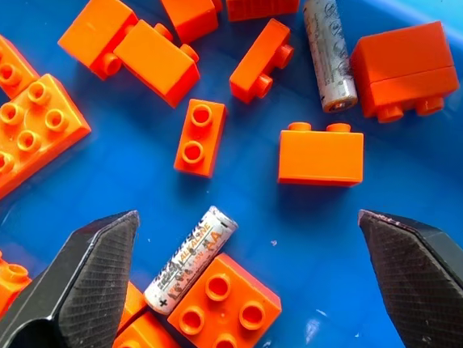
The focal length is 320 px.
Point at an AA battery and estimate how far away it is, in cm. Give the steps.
Pixel: (216, 227)
Opposite edges: (152, 308), (225, 215)
Span in the image = √((225 − 152)² + (308 − 215)²) = 118 px
Real span ≈ 4.8 cm
Distance = focal length × real span ÷ span in the image = 320 × 4.8 ÷ 118 = 13.0 cm
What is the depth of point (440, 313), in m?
0.06
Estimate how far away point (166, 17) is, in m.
0.15
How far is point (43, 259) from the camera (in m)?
0.15
